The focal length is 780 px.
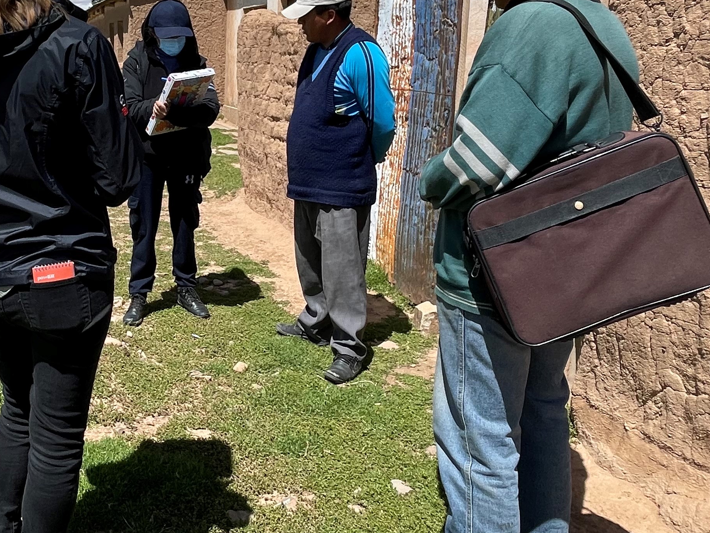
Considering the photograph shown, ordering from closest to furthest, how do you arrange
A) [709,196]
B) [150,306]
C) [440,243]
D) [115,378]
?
[440,243] → [709,196] → [115,378] → [150,306]

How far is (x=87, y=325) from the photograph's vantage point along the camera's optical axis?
1931 millimetres

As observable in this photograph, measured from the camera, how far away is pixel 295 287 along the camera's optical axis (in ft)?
18.0

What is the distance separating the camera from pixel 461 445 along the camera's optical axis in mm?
2300

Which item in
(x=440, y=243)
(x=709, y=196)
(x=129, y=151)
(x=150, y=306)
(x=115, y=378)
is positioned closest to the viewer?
(x=129, y=151)

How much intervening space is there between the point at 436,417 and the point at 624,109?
975mm

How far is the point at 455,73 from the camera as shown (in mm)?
4558

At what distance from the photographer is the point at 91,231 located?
194 centimetres

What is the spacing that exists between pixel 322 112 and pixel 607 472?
1.97m

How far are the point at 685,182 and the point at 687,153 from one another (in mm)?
1091

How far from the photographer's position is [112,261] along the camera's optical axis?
79.4 inches

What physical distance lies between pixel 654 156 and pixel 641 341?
4.81 feet

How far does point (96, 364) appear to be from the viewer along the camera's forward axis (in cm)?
209

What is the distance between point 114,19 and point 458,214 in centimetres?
2108

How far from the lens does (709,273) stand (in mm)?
2086

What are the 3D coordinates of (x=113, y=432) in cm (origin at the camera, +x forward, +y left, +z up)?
(337, 107, -74)

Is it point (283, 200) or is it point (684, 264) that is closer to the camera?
point (684, 264)

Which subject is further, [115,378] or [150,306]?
[150,306]

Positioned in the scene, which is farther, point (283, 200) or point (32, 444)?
point (283, 200)

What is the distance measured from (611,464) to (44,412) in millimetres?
2350

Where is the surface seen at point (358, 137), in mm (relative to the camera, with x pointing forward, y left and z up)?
(3846, -4, 636)

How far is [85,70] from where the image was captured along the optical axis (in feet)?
5.80

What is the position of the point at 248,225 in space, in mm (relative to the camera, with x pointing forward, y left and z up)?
(6996, 975, 374)
